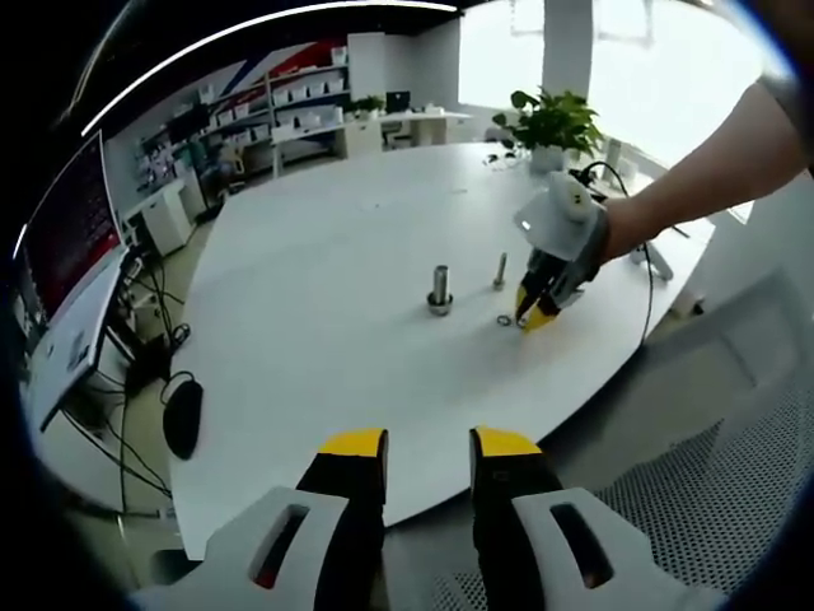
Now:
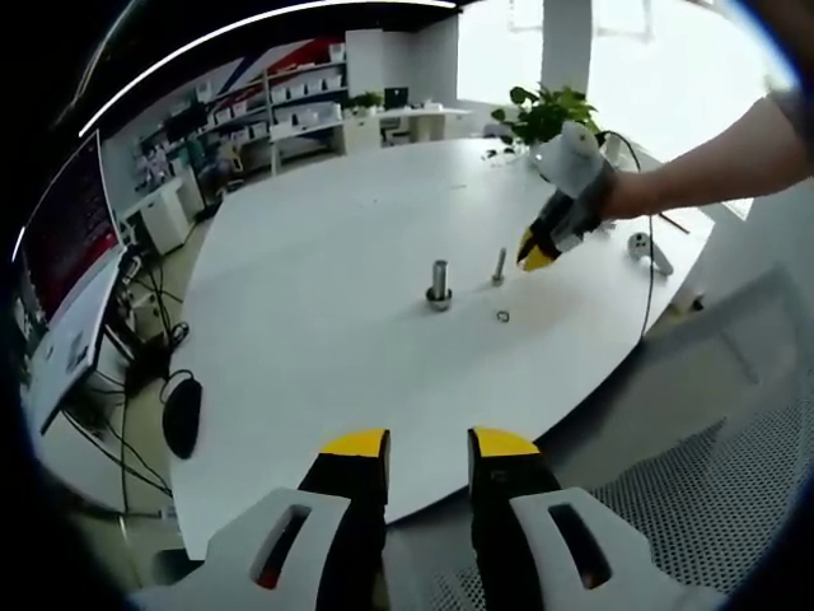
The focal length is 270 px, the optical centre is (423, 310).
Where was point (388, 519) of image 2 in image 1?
[388, 520]
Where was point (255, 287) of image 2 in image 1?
[256, 289]
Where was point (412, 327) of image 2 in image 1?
[413, 331]
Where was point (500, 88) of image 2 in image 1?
[501, 92]
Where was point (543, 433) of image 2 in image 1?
[545, 436]
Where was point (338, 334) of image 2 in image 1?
[340, 337]
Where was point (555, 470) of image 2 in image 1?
[557, 470]
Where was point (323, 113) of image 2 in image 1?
[325, 117]
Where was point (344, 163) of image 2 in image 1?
[345, 167]
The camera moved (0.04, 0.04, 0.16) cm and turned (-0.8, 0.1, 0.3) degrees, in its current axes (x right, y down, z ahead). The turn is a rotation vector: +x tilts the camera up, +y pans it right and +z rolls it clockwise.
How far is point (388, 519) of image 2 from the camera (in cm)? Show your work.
In image 1: (388, 520)
Lens distortion: too large to triangulate
Depth by eye ≈ 19.0 cm
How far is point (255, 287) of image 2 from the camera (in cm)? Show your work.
In image 1: (256, 289)
Lens distortion: too large to triangulate
Depth by eye ≈ 41.3 cm
